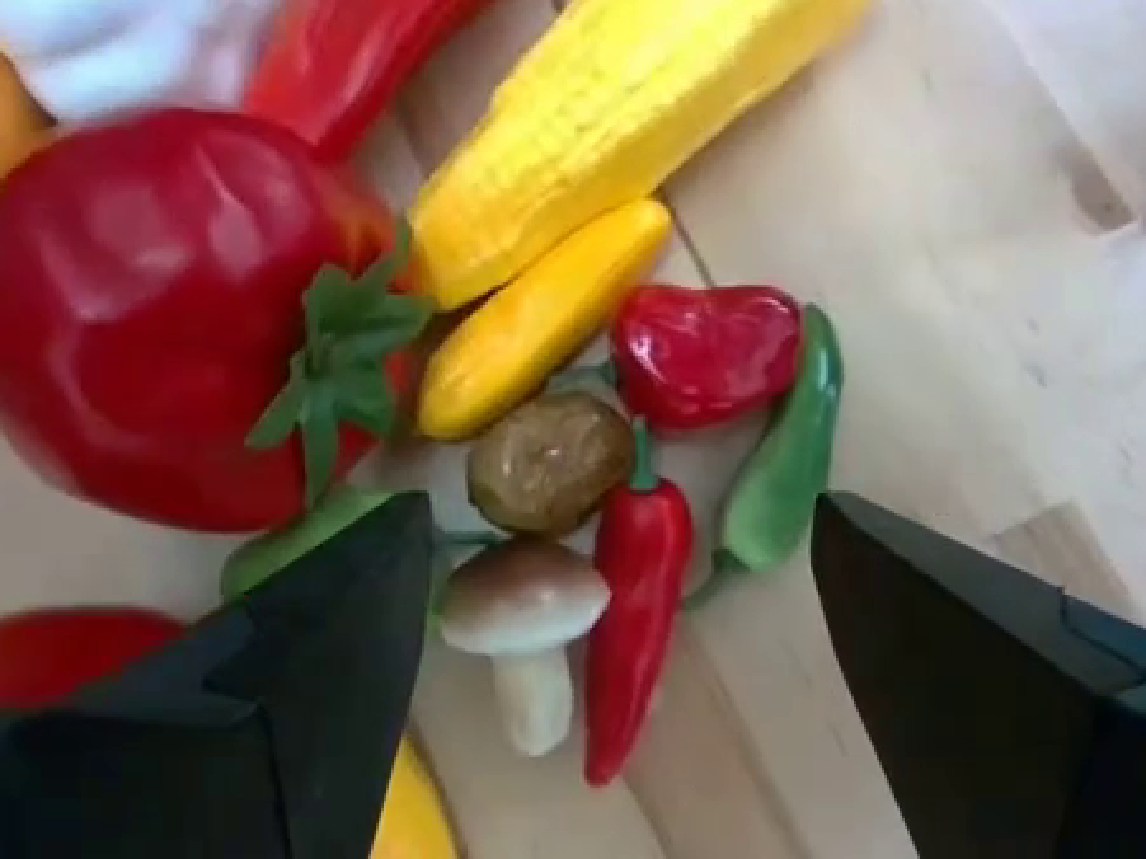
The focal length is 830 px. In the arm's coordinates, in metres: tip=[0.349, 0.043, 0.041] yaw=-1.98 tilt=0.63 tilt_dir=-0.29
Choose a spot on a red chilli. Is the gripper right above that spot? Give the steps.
Red chilli: pixel (631, 590)
Going straight down, the gripper lands at: (645, 555)
Gap right in the picture ≈ -0.003 m
Gap up in the picture ≈ -0.006 m
Picture right, in the arm's axes = (cos(yaw), sin(yaw)) = (cos(-1.98), sin(-1.98)) = (-0.398, -0.917)
Picture up, in the arm's axes = (-sin(yaw), cos(yaw)) = (0.917, -0.398)
Move = gap right × picture right + gap up × picture up = -0.003 × (-0.398, -0.917) + (-0.006) × (0.917, -0.398) = (-0.004, 0.005) m
New position = tip + move = (0.349, 0.043) + (-0.004, 0.005) = (0.345, 0.048) m
Distance to move = √((-0.004)² + 0.005²) = 0.006 m
Lined up (within 0.02 m)? 0.006 < 0.02, so yes
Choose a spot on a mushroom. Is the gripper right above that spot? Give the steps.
Mushroom: pixel (517, 618)
Going straight down, the gripper lands at: (645, 555)
Gap right in the picture ≈ -0.021 m
Gap up in the picture ≈ -0.011 m
Picture right, in the arm's axes = (cos(yaw), sin(yaw)) = (cos(-1.98), sin(-1.98)) = (-0.398, -0.917)
Picture up, in the arm's axes = (-sin(yaw), cos(yaw)) = (0.917, -0.398)
Move = gap right × picture right + gap up × picture up = -0.021 × (-0.398, -0.917) + (-0.011) × (0.917, -0.398) = (-0.002, 0.024) m
New position = tip + move = (0.349, 0.043) + (-0.002, 0.024) = (0.347, 0.067) m
Distance to move = √((-0.002)² + 0.024²) = 0.024 m
Lined up (within 0.02 m)? 0.024 ≥ 0.02, so no
